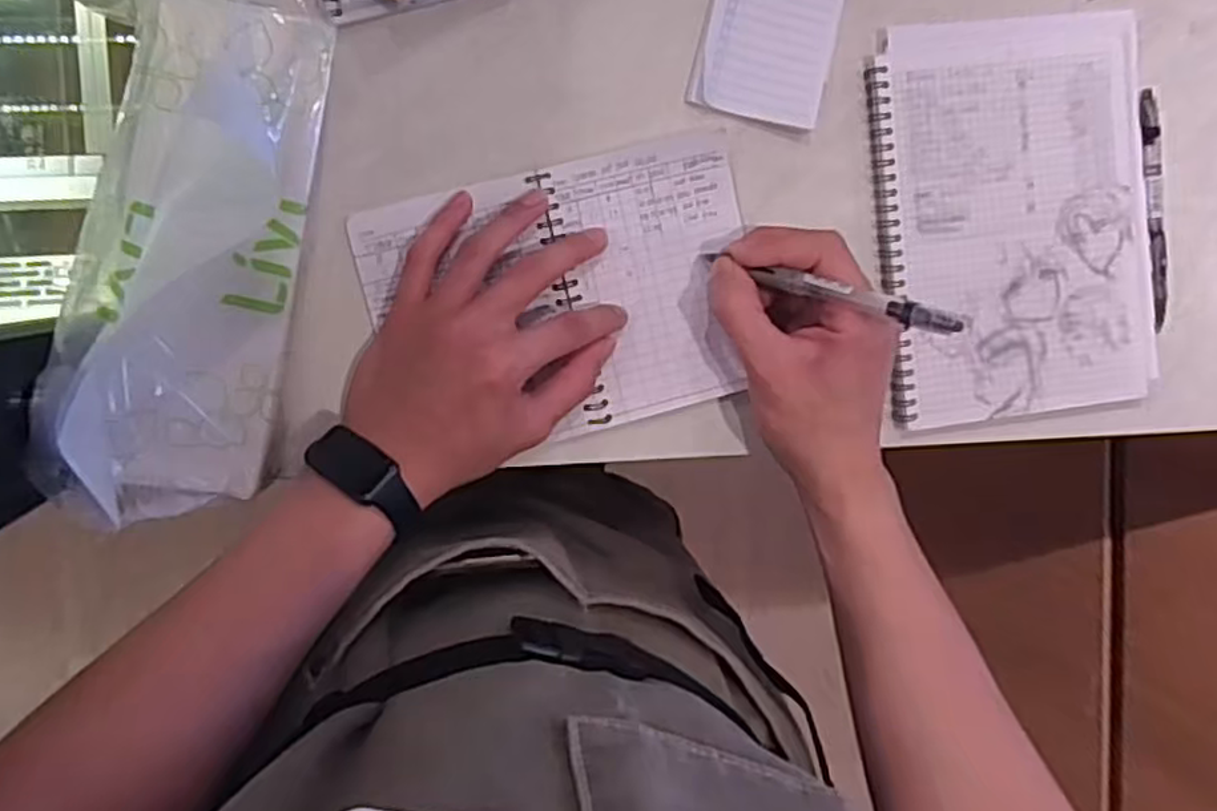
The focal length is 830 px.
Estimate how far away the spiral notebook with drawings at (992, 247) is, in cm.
47.4
